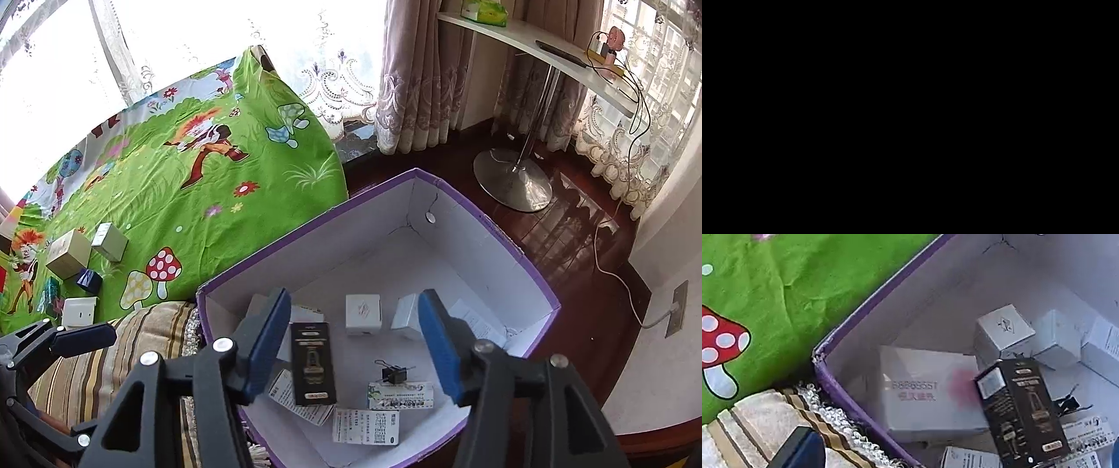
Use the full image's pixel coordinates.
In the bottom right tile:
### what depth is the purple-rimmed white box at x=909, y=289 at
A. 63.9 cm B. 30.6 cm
B.

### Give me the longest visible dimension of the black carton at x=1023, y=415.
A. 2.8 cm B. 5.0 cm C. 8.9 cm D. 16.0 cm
C.

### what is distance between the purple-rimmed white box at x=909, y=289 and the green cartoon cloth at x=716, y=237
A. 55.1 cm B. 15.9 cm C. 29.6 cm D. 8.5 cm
B.

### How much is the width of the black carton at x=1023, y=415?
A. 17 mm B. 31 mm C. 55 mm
C.

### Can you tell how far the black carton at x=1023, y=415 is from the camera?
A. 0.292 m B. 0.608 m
A.

